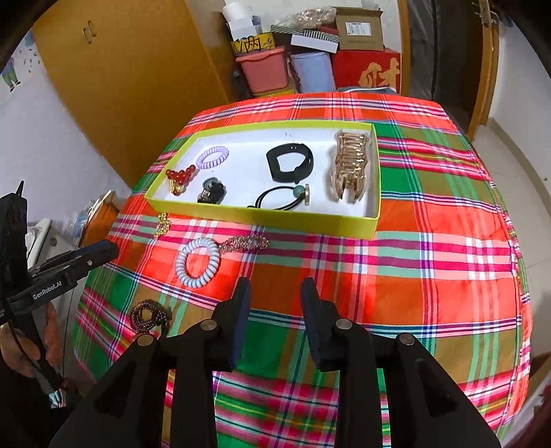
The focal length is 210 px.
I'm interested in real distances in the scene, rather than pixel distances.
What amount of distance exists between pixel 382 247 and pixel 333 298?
6.2 centimetres

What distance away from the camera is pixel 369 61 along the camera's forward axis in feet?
2.421

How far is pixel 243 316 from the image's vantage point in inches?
3.65

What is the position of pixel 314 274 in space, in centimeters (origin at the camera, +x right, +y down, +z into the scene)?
(3.4, 3.6, 17.3)

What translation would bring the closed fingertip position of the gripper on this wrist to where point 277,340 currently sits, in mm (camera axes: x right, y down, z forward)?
(2, 49, 21)

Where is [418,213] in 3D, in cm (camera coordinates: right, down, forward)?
(14.5, -1.8, 17.7)

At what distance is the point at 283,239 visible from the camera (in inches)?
7.84

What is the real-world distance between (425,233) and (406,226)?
0.022 m

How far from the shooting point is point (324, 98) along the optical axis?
0.344 m

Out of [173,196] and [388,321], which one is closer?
[388,321]

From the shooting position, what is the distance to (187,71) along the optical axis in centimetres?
55.9

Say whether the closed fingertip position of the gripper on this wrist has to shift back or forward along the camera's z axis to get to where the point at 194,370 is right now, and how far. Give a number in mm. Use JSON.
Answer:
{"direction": "back", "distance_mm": 75}

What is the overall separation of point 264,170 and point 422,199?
19.0cm

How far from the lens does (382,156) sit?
23.0 centimetres

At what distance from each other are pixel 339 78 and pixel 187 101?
0.749 metres

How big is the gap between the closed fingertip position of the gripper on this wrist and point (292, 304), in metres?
0.044

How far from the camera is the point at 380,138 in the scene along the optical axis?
249mm

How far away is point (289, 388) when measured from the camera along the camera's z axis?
5.00 inches

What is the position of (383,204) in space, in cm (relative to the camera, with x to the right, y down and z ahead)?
(11.0, -2.7, 19.3)

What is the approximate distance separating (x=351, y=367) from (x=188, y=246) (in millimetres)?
200

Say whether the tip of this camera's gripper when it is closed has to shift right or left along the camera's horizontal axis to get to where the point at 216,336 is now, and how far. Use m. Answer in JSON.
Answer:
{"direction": "left", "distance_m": 0.023}

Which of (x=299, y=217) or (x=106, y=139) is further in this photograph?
(x=106, y=139)

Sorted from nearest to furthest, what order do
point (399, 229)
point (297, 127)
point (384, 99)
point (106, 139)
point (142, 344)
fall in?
point (142, 344) → point (399, 229) → point (297, 127) → point (384, 99) → point (106, 139)

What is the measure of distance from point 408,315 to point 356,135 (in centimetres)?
17.4

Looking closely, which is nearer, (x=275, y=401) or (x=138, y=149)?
(x=275, y=401)

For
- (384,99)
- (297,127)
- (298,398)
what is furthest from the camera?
(384,99)

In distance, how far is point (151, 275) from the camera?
8.45 inches
